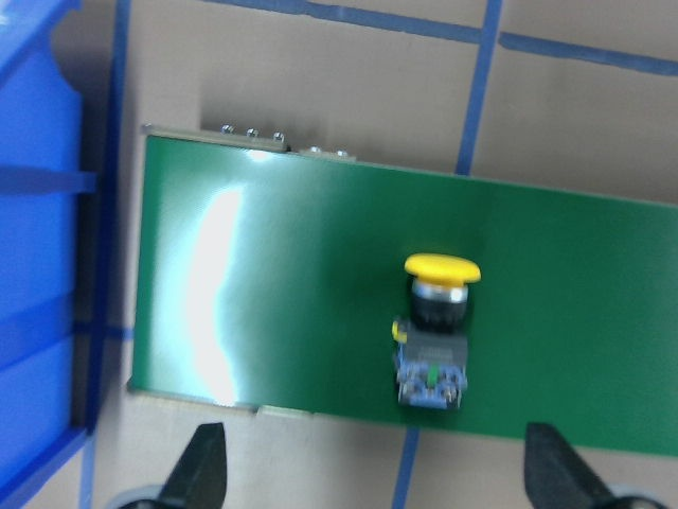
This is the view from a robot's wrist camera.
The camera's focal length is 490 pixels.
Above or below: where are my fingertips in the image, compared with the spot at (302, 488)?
above

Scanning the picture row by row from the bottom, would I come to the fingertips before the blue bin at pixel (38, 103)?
yes

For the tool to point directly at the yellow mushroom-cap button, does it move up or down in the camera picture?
up

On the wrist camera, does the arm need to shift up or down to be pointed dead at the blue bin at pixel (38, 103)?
up

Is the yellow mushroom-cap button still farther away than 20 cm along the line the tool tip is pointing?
no

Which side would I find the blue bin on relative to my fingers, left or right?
left

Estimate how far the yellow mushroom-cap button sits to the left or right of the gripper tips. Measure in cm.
3.8 cm to the right

